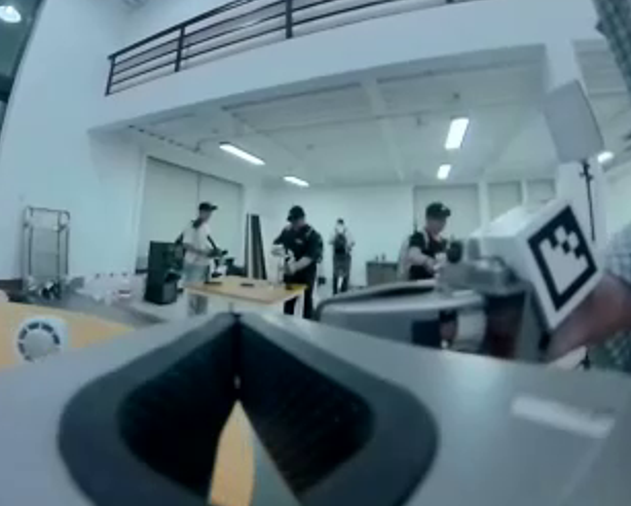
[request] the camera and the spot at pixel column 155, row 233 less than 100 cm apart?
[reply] no
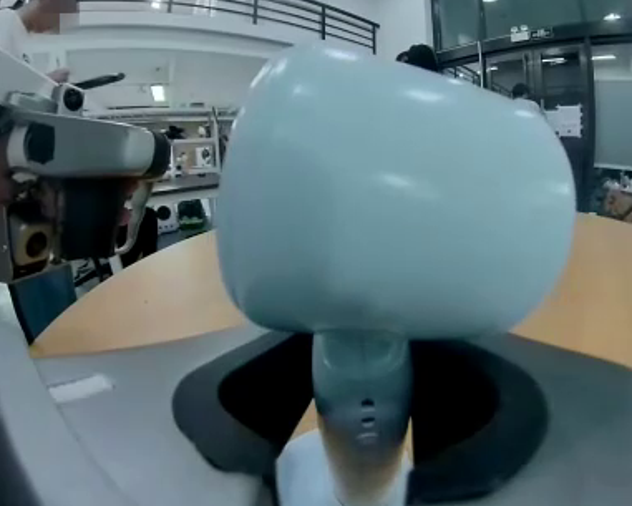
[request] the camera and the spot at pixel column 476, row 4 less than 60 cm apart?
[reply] no
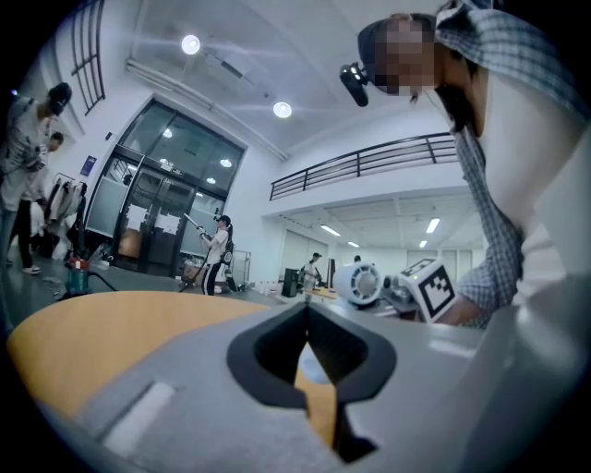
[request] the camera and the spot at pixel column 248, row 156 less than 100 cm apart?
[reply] no
